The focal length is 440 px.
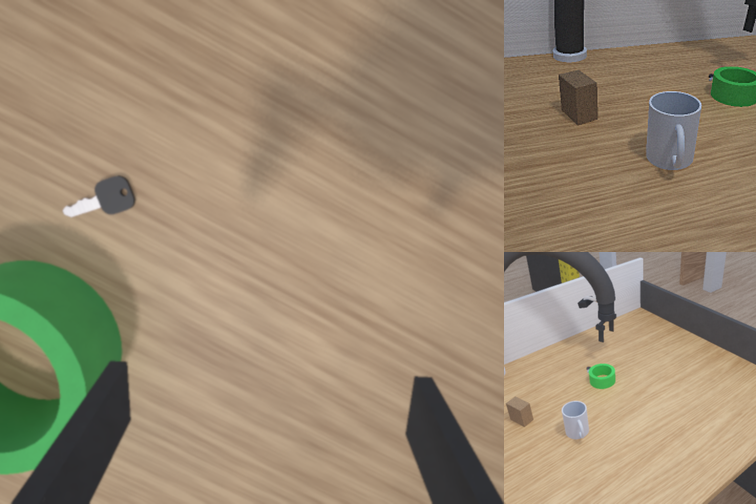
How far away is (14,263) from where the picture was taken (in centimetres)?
24.9

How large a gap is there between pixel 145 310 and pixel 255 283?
6.6 cm

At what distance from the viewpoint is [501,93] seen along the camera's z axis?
0.700 ft

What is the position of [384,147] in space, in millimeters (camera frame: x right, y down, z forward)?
(68, -53, 224)

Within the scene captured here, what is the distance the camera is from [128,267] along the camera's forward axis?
25.2 cm

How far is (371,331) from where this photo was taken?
0.25 metres

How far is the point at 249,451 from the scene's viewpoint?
27.6 centimetres

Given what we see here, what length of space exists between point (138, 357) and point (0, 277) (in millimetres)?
86

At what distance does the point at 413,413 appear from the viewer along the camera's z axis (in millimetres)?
131

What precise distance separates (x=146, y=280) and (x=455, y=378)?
0.19 meters

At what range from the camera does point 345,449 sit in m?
0.27

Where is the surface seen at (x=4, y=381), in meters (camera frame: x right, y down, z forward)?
(-0.151, 0.079, 0.277)

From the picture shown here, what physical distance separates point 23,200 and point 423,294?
0.23m

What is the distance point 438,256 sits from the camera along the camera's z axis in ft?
0.77

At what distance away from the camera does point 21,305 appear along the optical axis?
0.21 metres

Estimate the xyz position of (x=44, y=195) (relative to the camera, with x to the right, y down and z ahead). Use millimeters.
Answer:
(-112, -30, 245)

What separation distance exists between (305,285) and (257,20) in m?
0.14

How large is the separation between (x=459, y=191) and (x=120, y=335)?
8.04 inches
